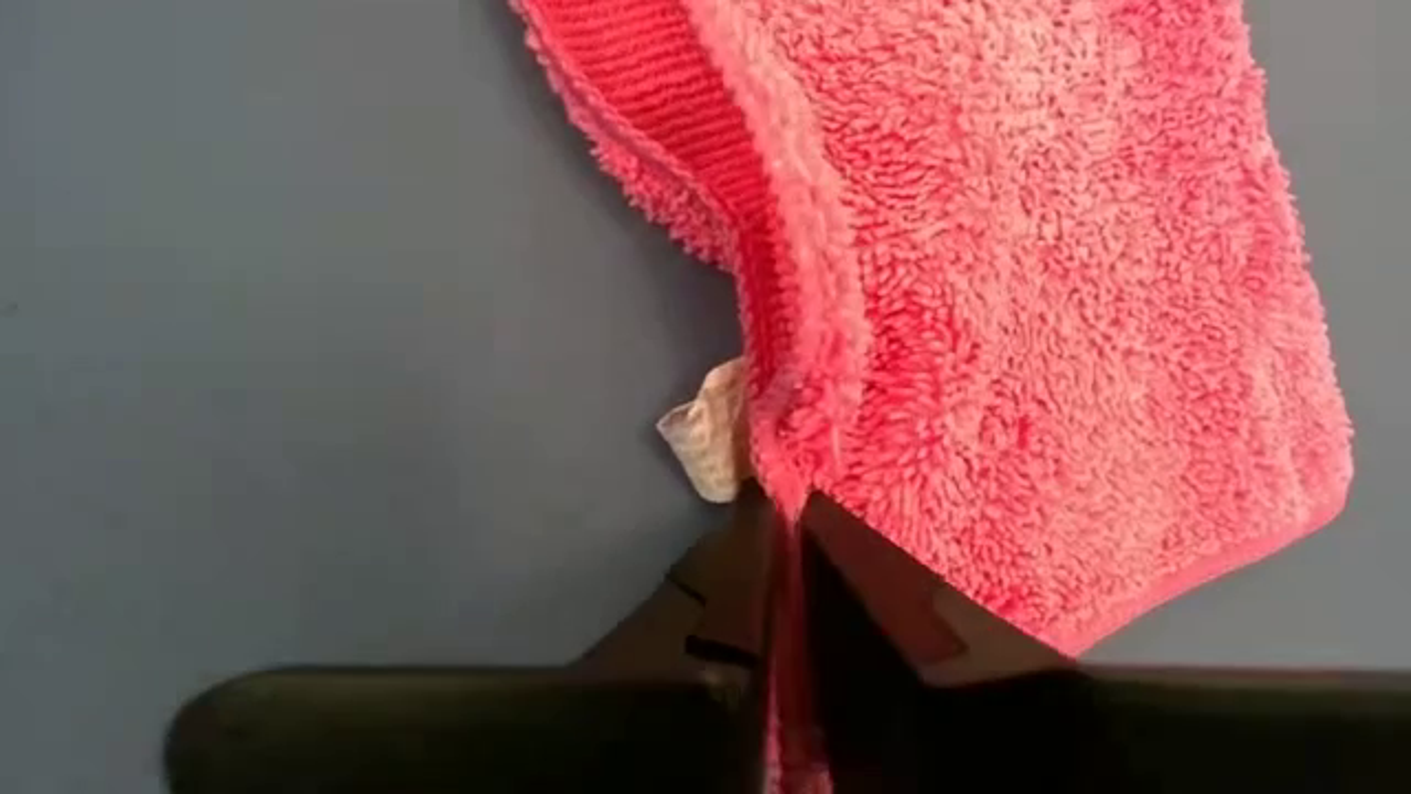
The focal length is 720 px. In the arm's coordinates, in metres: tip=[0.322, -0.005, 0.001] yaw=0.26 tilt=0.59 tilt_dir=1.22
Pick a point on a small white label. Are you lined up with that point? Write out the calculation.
Small white label: pixel (706, 451)
Going straight down, the gripper lands at: (752, 516)
Gap right in the picture ≈ -0.012 m
Gap up in the picture ≈ 0.010 m
Picture right, in the arm's axes = (cos(yaw), sin(yaw)) = (cos(0.26), sin(0.26)) = (0.966, 0.257)
Picture up, in the arm's axes = (-sin(yaw), cos(yaw)) = (-0.257, 0.966)
Move = gap right × picture right + gap up × picture up = -0.012 × (0.966, 0.257) + 0.010 × (-0.257, 0.966) = (-0.014, 0.007) m
Target = tip + move = (0.322, -0.005) + (-0.014, 0.007) = (0.308, 0.002) m
Distance to move = √((-0.014)² + 0.007²) = 0.016 m
Lined up (within 0.02 m)? 0.016 < 0.02, so yes
